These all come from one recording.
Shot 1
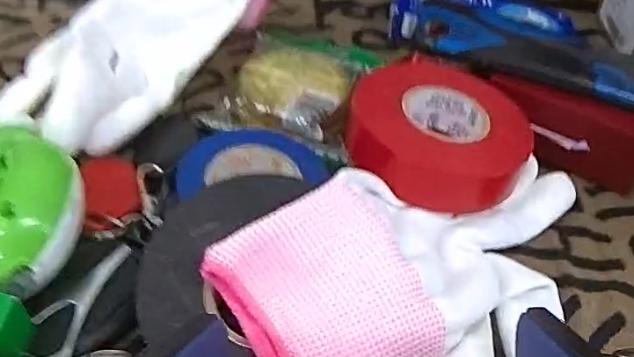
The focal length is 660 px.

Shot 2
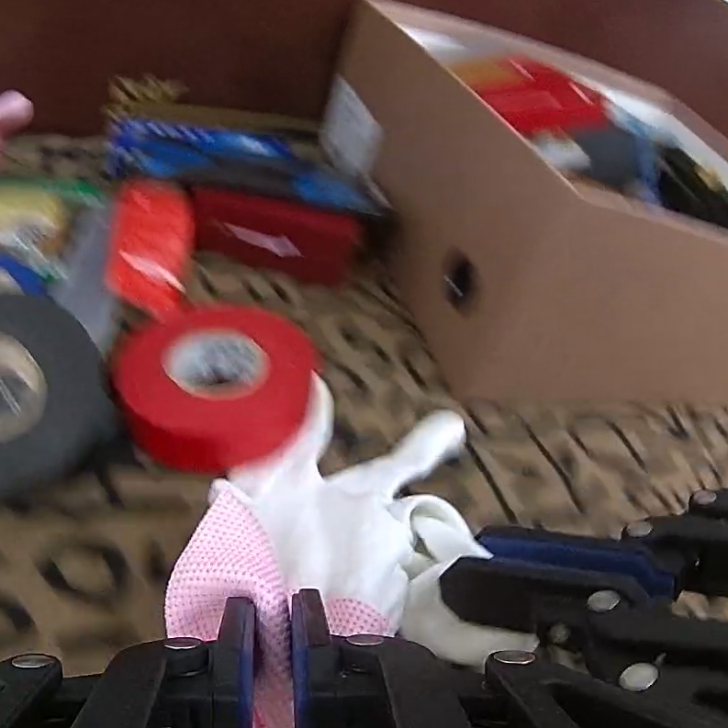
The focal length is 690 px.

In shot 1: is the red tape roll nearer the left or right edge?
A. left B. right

B

